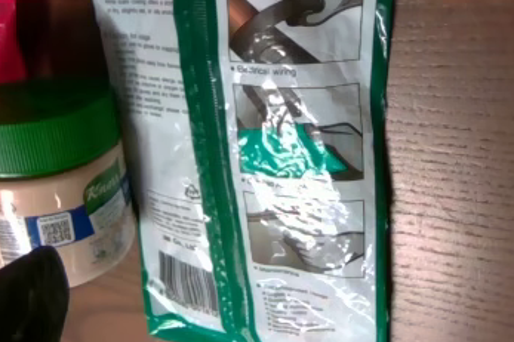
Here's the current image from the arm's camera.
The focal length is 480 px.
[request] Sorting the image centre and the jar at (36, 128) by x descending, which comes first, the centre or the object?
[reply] the centre
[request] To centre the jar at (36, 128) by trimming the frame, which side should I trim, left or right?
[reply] right
